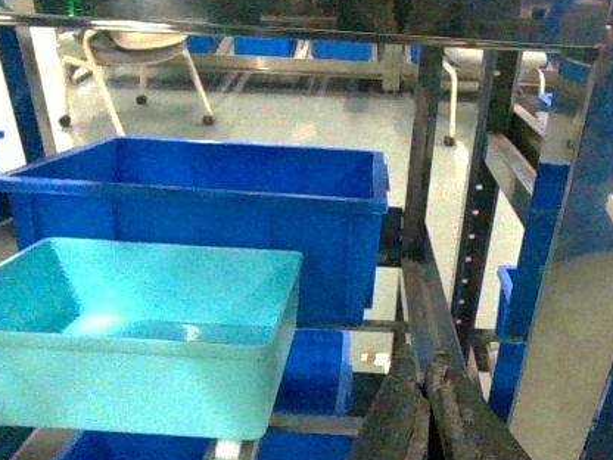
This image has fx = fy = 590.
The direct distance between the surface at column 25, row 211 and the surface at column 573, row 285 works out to 68 centimetres.
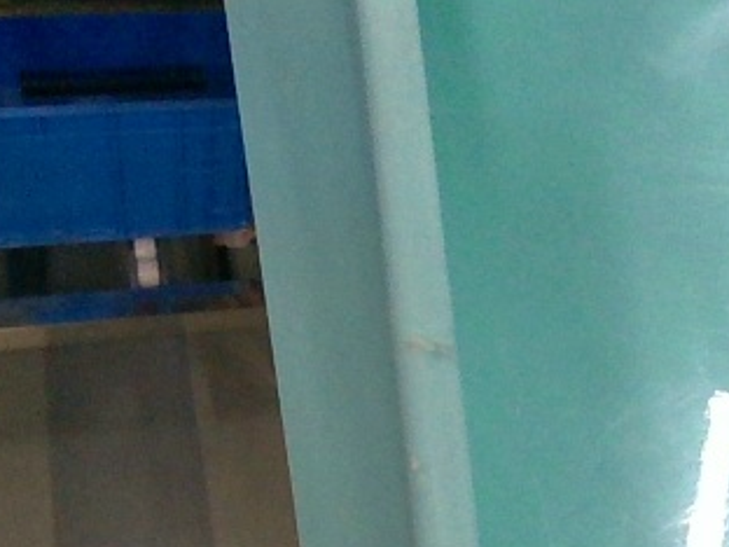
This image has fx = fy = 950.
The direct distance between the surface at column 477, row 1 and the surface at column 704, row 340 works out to 7 centimetres.
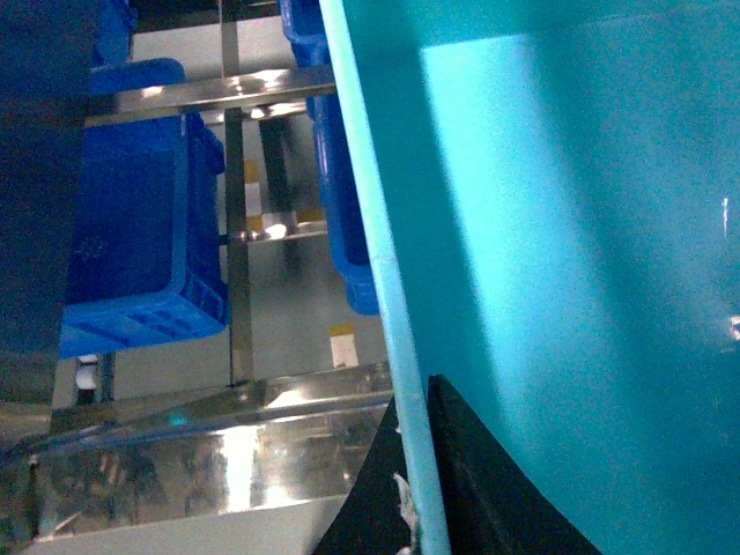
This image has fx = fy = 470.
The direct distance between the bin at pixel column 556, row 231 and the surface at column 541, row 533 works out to 14 centimetres.
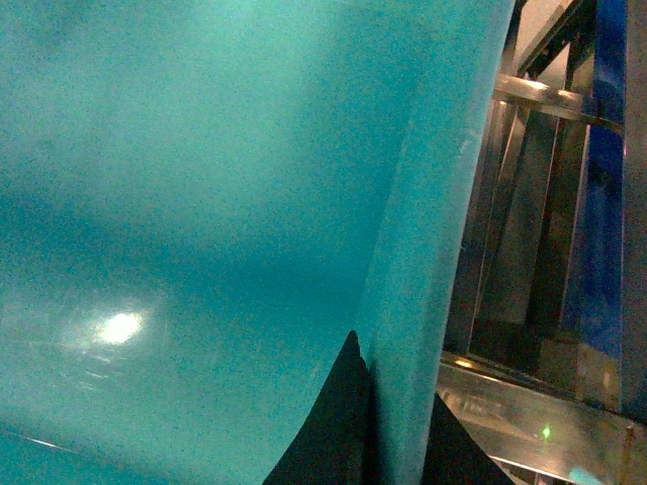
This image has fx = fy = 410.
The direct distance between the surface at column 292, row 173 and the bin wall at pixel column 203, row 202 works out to 4 centimetres.
